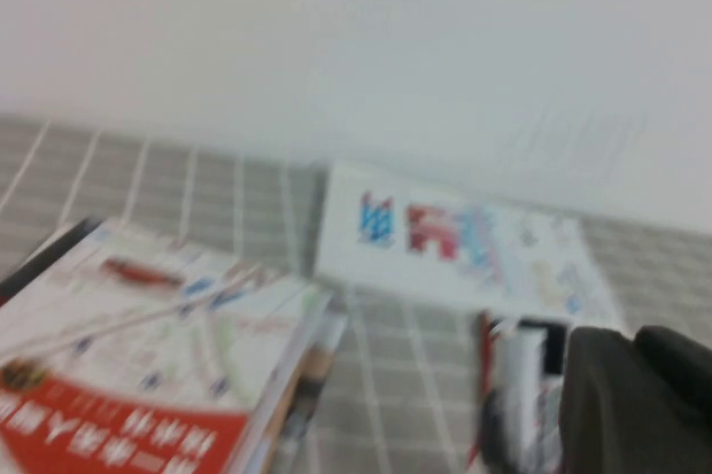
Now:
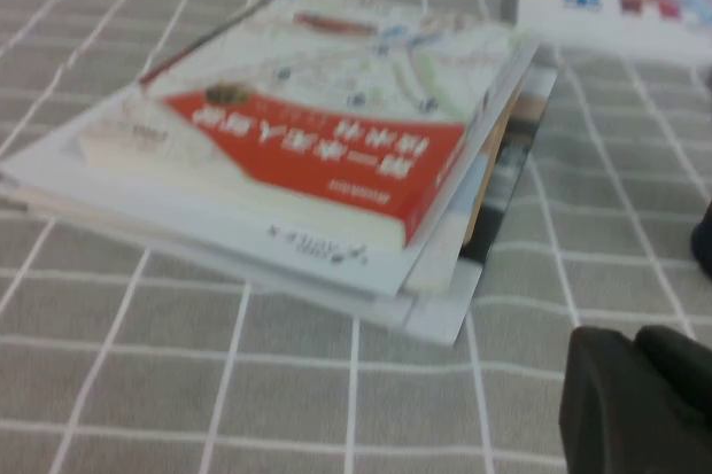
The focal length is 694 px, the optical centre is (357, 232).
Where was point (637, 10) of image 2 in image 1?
[421, 249]
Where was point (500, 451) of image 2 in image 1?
out of view
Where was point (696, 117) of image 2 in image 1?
[456, 372]
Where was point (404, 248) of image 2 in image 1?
out of view
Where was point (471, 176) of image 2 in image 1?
[251, 465]
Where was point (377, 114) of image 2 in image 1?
[169, 399]
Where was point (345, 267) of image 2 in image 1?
out of view
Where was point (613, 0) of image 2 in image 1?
[402, 235]
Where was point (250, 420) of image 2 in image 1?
out of view
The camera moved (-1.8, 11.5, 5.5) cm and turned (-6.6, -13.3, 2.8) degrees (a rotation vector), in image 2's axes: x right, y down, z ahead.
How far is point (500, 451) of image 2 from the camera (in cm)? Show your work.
In image 1: out of view, so can't triangulate
Depth ~ 24.8 cm
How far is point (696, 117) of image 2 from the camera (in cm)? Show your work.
In image 1: (456, 372)
Lens distortion: small
Without the rotation = (456, 372) rotated by (6.6, 13.3, -2.8) degrees = (631, 287)
Disparity in y = 287 - 117 = 170 px
Pixels from centre = 287 - 232 = 55 px
Depth = (focal length * move down - pixels from centre * move ahead) / disparity = (694 * 11.5 - 55 * 5.5) / 170 = (7981 - 302.5) / 170 = 7678.5 / 170 = 45.2 cm
